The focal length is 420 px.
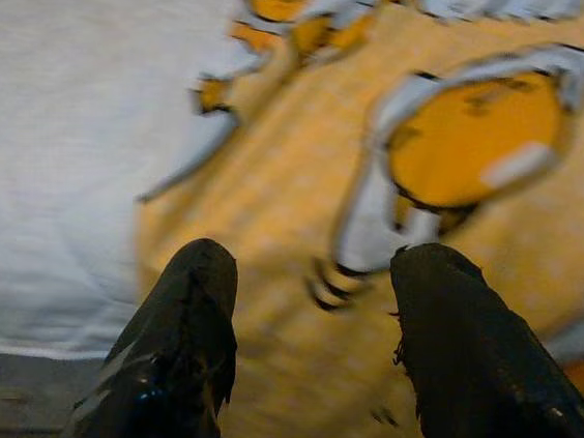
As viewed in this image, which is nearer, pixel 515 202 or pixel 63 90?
pixel 515 202

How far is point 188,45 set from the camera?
0.549 meters

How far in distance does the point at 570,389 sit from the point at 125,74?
56.5 cm

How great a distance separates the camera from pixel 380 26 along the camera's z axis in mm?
421

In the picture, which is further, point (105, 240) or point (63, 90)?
point (63, 90)

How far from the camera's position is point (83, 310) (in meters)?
0.358

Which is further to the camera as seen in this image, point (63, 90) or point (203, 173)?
point (63, 90)

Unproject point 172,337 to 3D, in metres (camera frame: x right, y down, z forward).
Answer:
(-0.018, 0.018, 0.062)

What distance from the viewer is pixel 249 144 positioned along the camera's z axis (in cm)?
34.8

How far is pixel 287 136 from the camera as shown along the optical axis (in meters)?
0.347

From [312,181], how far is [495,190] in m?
0.130

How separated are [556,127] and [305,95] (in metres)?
0.195

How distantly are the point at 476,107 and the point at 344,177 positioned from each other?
125mm

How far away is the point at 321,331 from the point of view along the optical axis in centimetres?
31.8

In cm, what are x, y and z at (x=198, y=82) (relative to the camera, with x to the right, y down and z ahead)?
(-10.7, -15.4, 47.4)

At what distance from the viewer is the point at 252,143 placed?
1.144 feet

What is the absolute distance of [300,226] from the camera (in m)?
0.315

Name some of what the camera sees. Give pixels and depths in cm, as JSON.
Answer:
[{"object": "hanging duvet", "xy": [365, 183], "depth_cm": 32.0}]
